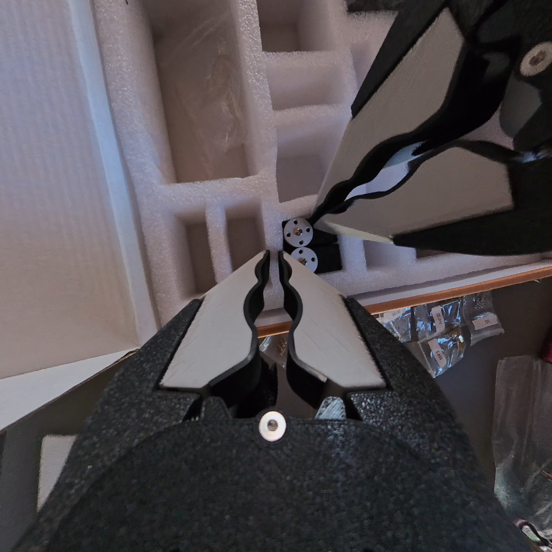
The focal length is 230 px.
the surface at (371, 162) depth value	4.1 inches
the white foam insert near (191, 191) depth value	5.6 inches
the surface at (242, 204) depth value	6.1 inches
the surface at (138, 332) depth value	4.9 inches
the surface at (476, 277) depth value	6.3 inches
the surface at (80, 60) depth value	4.5 inches
